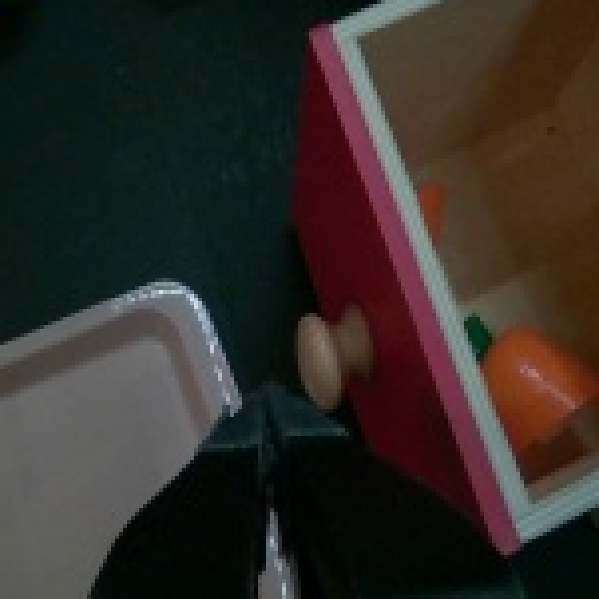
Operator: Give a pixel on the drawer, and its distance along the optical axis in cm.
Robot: (398, 259), 15cm
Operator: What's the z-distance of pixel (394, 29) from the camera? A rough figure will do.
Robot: ~17cm
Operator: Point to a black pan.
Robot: can't see any black pan
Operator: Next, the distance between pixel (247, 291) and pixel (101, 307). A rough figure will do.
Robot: ~5cm
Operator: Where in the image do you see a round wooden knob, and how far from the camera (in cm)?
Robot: (327, 351), 19cm
